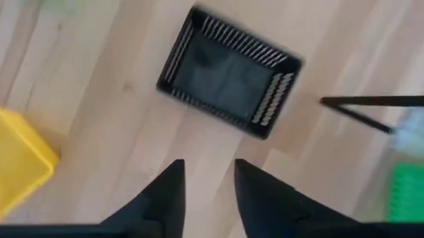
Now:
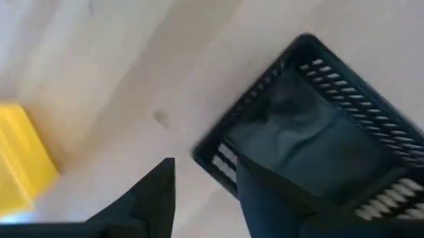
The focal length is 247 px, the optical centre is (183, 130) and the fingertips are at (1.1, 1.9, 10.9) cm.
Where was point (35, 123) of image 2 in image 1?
[31, 124]
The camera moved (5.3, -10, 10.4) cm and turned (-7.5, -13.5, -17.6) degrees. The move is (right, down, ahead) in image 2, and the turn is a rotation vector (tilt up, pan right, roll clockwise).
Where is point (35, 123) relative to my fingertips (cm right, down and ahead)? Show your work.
In image 1: (31, 124)
Lens distortion: small
With the camera's turn undone = (31, 124) rotated by (7.5, 13.5, 17.6) degrees = (112, 60)
Disparity in x = 112 - 35 = 77 px
Pixels from centre = 112 - 183 = -71 px
Depth = (focal length × move right - pixels from centre × move ahead) / disparity = (247 × 5.3 - (-71) × 10.4) / 77 = (1309.1 - (-738.4)) / 77 = 2047.5 / 77 = 26.6 cm
Right of the camera ≈ -16.2 cm
Down from the camera ≈ -0.8 cm
From the fingertips = (right, down, depth) - fingertips = (-16.2, -0.8, 26.6) - (1.1, 1.9, 10.9) = (-17.3, -2.7, 15.7) cm
If I closed now, would that point be between the fingertips? no
